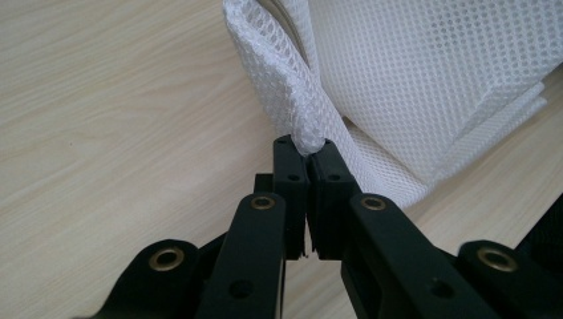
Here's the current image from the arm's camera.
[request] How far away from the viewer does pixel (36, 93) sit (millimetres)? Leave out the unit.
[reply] 223
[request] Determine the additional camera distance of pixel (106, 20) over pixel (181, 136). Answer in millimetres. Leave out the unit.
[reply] 49
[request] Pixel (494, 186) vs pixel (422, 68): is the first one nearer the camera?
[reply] No.
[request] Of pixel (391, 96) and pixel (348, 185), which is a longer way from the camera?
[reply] pixel (391, 96)
